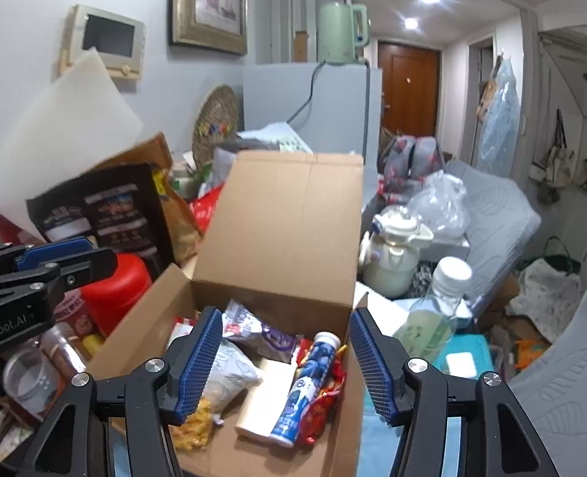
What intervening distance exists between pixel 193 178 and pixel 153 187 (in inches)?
14.22

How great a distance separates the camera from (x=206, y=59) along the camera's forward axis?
0.743 meters

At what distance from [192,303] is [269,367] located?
0.156 meters

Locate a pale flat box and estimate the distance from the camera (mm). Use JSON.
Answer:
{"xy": [265, 397], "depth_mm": 264}

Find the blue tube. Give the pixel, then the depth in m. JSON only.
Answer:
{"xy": [307, 384], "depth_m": 0.257}

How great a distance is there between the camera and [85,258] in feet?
0.382

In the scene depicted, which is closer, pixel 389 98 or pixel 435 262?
pixel 435 262

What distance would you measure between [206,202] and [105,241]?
0.793 feet

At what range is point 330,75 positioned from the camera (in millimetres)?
799

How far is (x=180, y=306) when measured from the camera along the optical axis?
34.9 cm

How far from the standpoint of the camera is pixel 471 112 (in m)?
2.218

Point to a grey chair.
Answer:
[577,379]

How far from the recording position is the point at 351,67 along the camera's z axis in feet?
2.534

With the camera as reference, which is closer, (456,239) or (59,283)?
(59,283)

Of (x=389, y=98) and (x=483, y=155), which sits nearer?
(x=483, y=155)

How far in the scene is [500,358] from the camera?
0.781 m

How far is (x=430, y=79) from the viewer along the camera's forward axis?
2864 millimetres

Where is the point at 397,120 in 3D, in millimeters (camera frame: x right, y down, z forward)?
(1466, -1654, 3330)

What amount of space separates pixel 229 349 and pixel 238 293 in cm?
8.6

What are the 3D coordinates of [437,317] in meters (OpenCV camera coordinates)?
(0.150, 0.081, 0.244)
